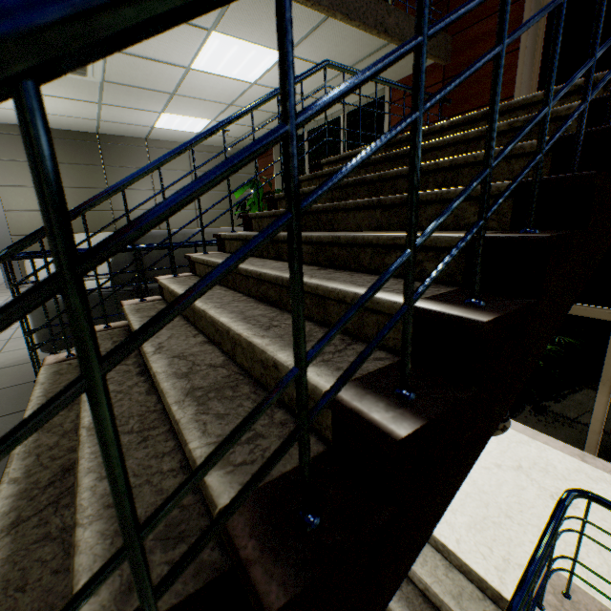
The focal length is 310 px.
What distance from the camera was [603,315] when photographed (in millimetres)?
3533

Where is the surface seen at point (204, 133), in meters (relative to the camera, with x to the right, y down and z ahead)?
(-0.86, -1.48, 2.62)

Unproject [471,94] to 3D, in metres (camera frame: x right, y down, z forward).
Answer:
(2.23, -2.85, 4.12)

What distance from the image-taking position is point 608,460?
375cm

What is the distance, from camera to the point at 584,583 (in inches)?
96.0

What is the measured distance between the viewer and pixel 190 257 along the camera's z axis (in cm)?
269

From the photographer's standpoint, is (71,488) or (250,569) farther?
(71,488)

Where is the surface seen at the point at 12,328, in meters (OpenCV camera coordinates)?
(-3.61, 0.29, 3.77)

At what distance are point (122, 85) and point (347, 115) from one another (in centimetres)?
400

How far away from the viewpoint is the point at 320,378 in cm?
83

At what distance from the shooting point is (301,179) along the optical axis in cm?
309

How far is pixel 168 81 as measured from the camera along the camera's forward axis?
15.3 feet

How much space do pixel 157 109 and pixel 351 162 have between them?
6.86 meters

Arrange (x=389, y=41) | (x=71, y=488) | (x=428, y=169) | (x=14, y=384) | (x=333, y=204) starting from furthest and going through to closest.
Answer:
(x=389, y=41)
(x=14, y=384)
(x=333, y=204)
(x=428, y=169)
(x=71, y=488)

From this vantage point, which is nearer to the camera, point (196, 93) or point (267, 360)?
point (267, 360)

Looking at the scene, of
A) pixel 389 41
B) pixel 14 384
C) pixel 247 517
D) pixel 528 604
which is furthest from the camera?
pixel 389 41

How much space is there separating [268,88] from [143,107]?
2432 millimetres

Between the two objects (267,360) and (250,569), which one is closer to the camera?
(250,569)

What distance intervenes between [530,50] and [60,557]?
5.69m

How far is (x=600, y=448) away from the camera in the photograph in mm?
3785

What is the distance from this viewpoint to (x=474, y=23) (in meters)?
3.95

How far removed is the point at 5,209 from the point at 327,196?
300 inches

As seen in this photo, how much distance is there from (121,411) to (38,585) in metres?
0.58
